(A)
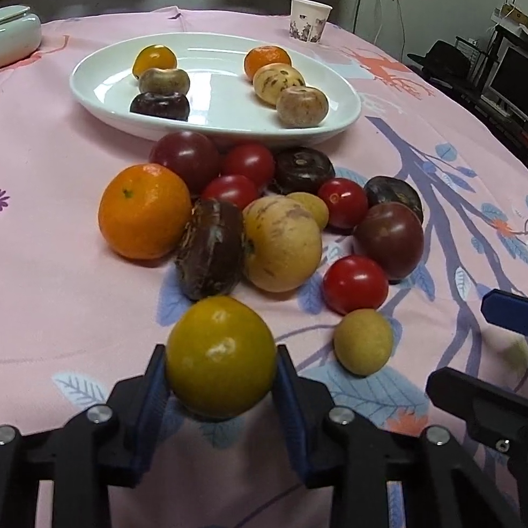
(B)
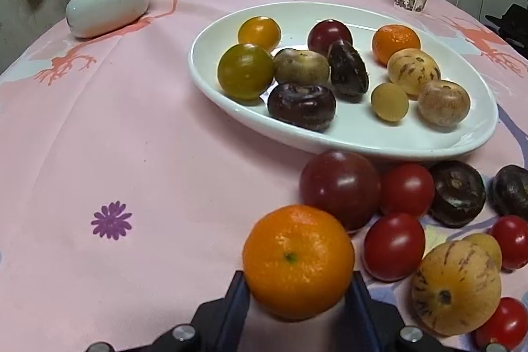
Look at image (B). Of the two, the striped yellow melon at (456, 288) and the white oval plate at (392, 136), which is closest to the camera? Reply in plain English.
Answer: Measured from the camera, the closer of the striped yellow melon at (456, 288) and the white oval plate at (392, 136) is the striped yellow melon.
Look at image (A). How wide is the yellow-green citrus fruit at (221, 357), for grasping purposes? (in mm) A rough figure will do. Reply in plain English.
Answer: To fit around the yellow-green citrus fruit at (221, 357), the fingers should spread 37 mm.
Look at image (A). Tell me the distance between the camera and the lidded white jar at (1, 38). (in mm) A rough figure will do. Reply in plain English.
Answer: The lidded white jar at (1, 38) has a depth from the camera of 303 mm.
